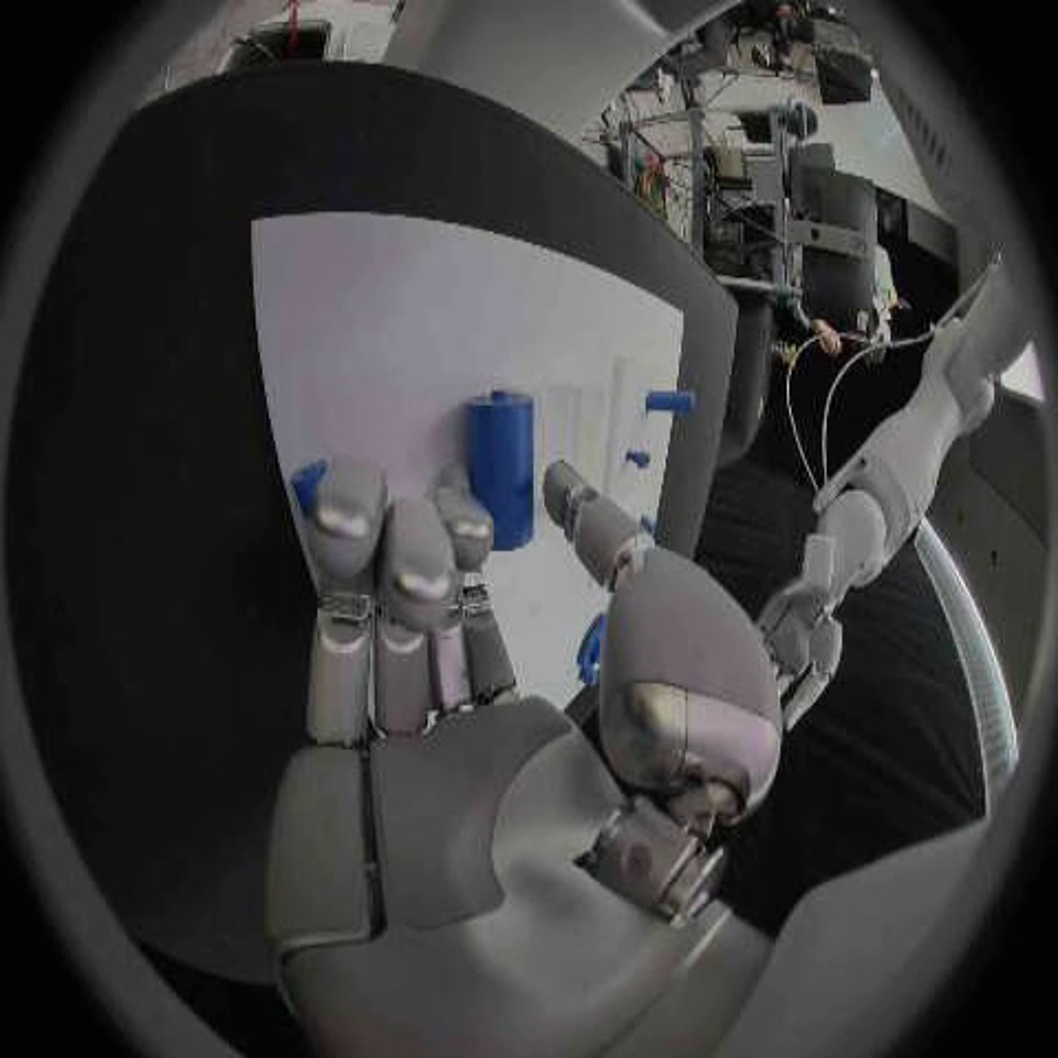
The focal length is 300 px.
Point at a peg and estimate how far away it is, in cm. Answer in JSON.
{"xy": [501, 463], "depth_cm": 13.2}
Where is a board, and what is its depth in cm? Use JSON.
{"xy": [422, 309], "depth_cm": 11.1}
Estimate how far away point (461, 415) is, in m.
0.141
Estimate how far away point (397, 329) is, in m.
0.108
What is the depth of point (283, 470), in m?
0.093
